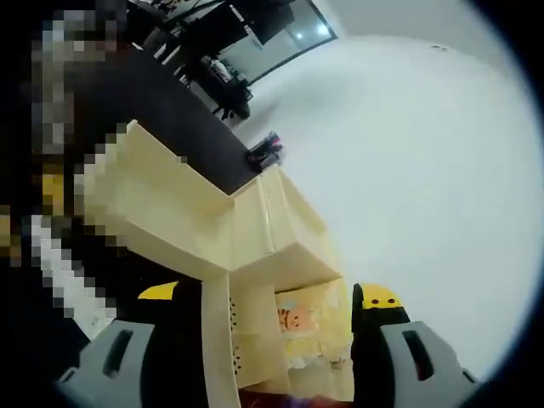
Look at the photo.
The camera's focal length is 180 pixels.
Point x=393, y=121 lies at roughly 0.44 m from the camera.
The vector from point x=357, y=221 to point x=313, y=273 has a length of 0.21 m.
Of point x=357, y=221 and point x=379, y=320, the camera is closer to point x=379, y=320.
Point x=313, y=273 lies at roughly 0.23 m from the camera.
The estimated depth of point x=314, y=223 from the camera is 0.34 m.
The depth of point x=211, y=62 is 0.86 m.
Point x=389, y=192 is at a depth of 0.35 m.
